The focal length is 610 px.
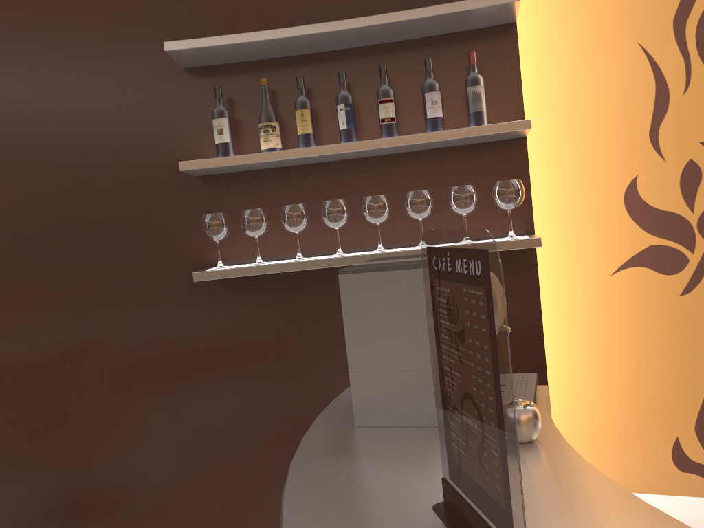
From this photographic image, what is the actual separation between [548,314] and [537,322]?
80cm

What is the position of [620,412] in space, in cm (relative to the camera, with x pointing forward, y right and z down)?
(312, 137, 76)

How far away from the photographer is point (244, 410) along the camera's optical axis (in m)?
2.62

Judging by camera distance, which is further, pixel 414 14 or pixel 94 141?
pixel 94 141

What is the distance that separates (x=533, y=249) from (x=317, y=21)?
4.18 feet

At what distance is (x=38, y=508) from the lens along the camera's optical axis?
8.41 ft

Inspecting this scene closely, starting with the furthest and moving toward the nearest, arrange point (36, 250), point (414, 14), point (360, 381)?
point (36, 250)
point (414, 14)
point (360, 381)

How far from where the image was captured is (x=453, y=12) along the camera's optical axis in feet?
7.17

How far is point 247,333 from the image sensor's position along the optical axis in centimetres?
260

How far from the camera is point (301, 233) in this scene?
2560mm

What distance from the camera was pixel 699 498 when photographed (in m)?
3.01

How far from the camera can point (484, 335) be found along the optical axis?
0.71m

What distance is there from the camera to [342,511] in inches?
36.6

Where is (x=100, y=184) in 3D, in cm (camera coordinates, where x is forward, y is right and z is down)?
(253, -104, -33)

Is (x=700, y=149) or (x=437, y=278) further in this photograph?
(x=700, y=149)

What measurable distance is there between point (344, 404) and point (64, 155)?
1.74 m

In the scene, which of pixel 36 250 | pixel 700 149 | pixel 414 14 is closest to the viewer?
pixel 414 14

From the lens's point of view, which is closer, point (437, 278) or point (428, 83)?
point (437, 278)

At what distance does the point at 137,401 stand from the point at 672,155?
2.70m

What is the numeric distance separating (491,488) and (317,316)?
1868mm

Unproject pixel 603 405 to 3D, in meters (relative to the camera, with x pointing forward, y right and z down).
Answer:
(3.15, 1.30, 0.73)

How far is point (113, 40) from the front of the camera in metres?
2.50

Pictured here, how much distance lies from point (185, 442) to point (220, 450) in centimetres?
15
